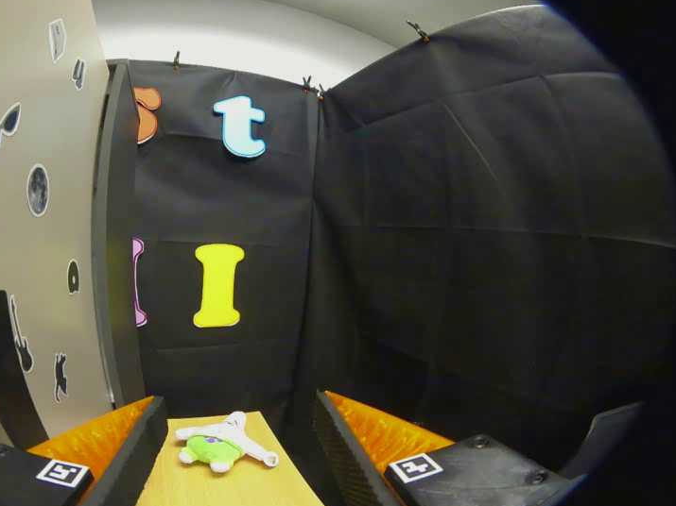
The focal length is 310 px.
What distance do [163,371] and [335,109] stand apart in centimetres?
129.2

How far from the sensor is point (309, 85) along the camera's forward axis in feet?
3.979

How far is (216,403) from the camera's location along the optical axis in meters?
0.938

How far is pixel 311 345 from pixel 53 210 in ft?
3.562

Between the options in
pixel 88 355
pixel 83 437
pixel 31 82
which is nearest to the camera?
pixel 83 437

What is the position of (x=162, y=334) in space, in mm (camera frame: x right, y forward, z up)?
(-538, 802, -299)

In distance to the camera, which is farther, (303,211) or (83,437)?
(303,211)

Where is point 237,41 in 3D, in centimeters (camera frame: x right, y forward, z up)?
(-33.1, 99.6, 109.0)

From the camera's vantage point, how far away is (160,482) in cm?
38.4

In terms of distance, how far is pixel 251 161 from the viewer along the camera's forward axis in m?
1.016

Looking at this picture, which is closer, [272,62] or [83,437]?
[83,437]

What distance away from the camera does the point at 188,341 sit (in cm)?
86.6

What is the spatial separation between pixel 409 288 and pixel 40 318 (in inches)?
31.71

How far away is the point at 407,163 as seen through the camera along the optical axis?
0.846m

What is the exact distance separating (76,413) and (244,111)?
3.712 feet

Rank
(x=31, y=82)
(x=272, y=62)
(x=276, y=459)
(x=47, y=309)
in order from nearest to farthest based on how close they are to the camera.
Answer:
(x=31, y=82) → (x=47, y=309) → (x=276, y=459) → (x=272, y=62)

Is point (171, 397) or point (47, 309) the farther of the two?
point (171, 397)

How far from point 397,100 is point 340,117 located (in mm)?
313

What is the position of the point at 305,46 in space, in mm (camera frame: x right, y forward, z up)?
(-46, 1234, 1203)

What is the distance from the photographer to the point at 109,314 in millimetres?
312

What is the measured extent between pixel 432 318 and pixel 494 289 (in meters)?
0.199

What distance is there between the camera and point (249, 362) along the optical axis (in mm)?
1036

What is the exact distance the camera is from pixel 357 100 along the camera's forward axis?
1.004m
